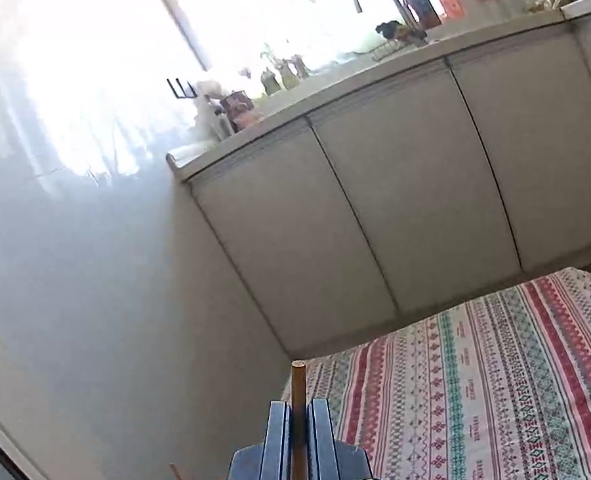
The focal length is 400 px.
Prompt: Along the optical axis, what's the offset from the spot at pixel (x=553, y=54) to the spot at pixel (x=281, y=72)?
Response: 0.740 m

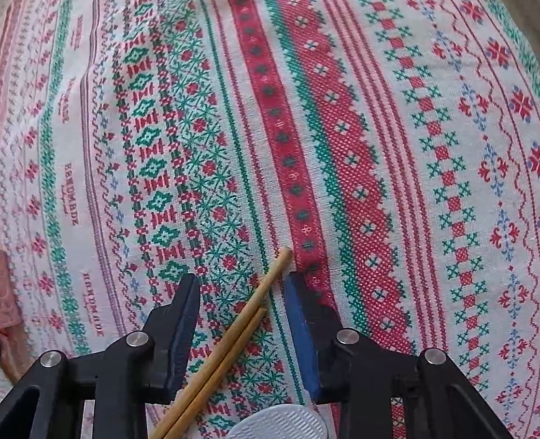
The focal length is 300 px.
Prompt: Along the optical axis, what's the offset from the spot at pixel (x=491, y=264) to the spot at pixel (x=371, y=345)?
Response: -0.030 m

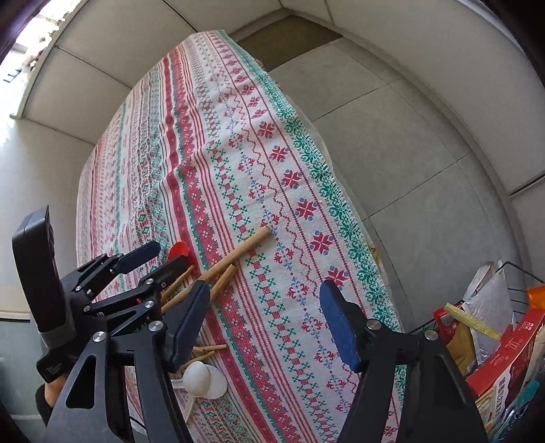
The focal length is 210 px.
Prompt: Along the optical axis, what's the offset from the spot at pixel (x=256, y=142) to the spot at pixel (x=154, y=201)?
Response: 0.052 m

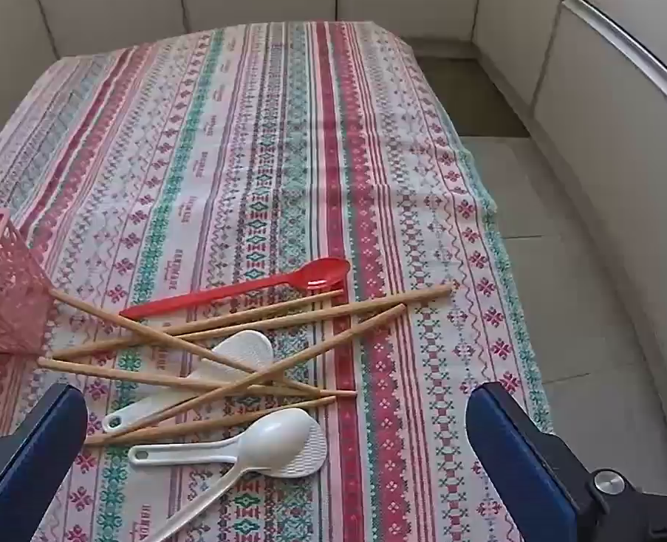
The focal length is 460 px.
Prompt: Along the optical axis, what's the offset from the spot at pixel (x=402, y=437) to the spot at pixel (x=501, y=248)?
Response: 0.103 m

